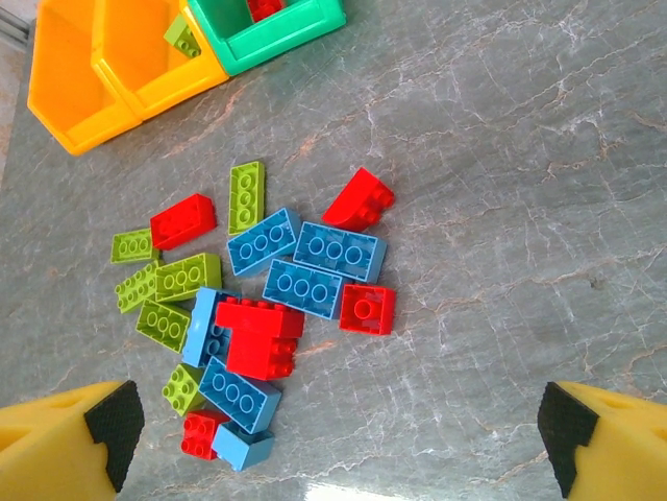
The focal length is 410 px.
Question: How much farther forward along the gripper's pointing direction is the orange-yellow bin at [165, 86] than the fingertips?
Answer: around 14in

Question: Would the hand remain short of the studded lime brick at [246, 183] following a 20in forward move along its axis? (Y/N)
Answer: N

Question: How do I reposition the tool tip sideways and up or down so it's aimed at the green container at [244, 44]?
Answer: 3in to the left, 3in up

Question: How far apart are the jaw tips and the blue brick at [272, 237]?
Answer: around 10in

